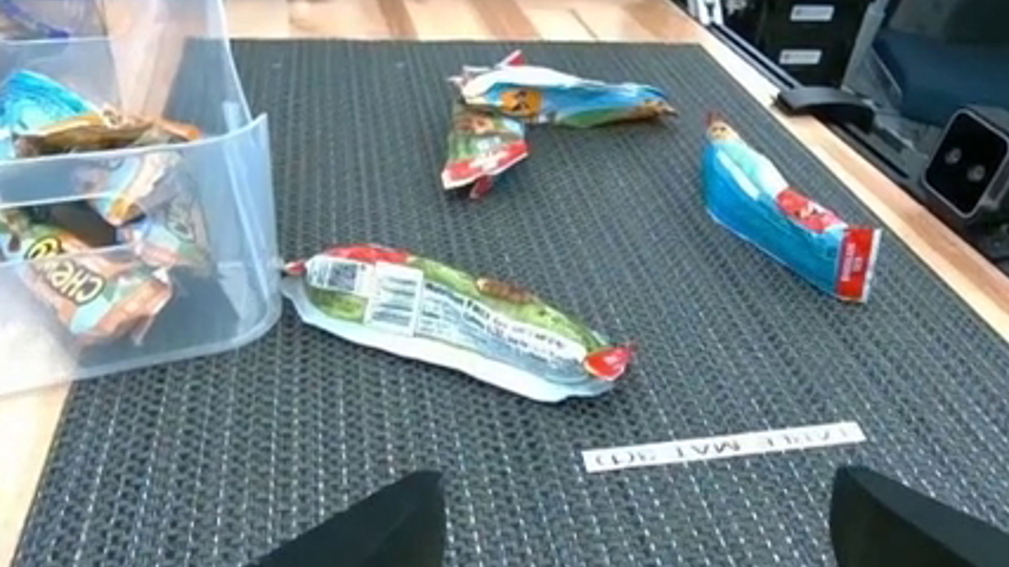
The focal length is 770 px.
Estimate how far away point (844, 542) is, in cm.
10.2
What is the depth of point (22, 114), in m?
0.262
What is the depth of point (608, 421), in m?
0.270
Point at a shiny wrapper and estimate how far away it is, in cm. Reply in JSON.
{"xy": [530, 93], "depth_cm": 42.1}
